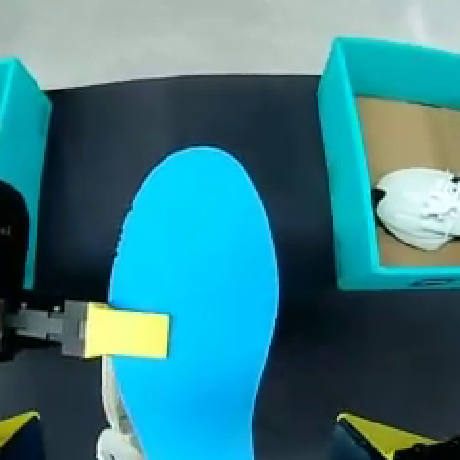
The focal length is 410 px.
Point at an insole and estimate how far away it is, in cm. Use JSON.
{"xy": [195, 262], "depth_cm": 20.3}
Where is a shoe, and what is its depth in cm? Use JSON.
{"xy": [430, 208], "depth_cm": 42.0}
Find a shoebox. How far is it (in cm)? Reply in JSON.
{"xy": [401, 106], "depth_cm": 52.9}
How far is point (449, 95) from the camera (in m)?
0.486
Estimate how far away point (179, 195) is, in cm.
21.2
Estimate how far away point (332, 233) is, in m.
0.517
